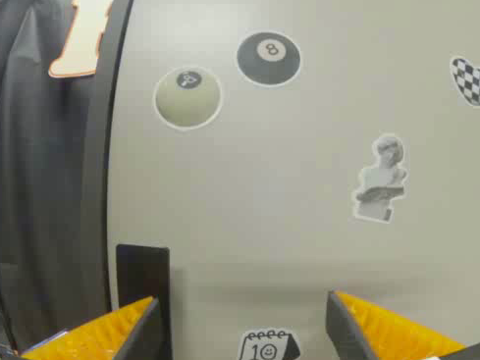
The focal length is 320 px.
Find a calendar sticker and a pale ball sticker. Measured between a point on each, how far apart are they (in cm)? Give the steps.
Calendar sticker: at (269, 348), depth ≈ 16.0 cm
Pale ball sticker: at (188, 97), depth ≈ 17.5 cm
Offset in the image plane ≈ 17.1 cm
Depth offset = 17.5 − 16.0 = 1.5 cm
Distance = √(offset in the image plane² + depth offset²) = √(17.1² + 1.5²) = 17.2 cm
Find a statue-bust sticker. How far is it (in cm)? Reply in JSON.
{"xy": [382, 179], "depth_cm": 17.6}
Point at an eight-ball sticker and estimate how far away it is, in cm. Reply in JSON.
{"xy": [269, 59], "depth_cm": 18.0}
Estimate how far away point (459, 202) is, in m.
0.178
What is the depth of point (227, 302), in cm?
16.2
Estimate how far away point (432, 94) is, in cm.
18.4
